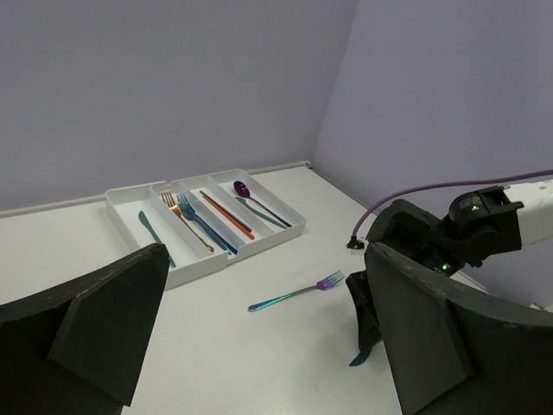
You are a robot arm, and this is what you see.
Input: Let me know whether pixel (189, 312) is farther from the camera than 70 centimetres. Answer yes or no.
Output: no
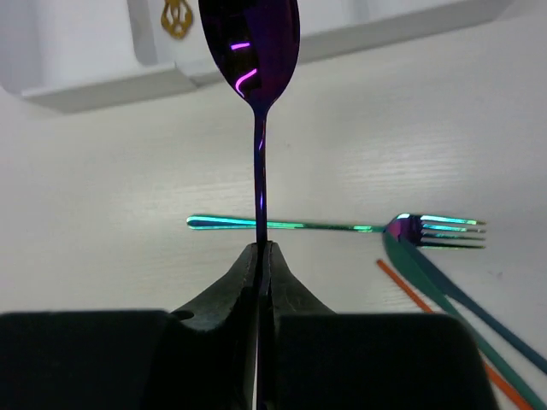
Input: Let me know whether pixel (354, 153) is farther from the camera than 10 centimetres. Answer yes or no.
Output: yes
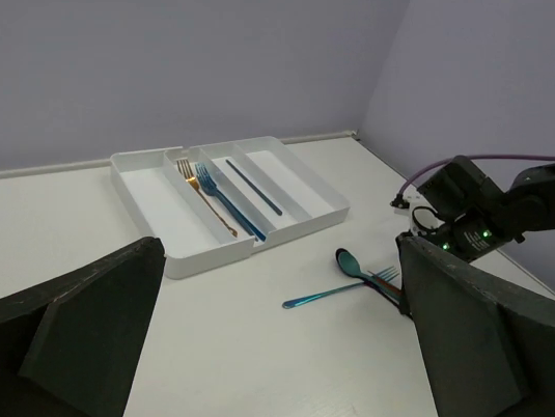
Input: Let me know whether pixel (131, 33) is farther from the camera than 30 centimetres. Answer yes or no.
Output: yes
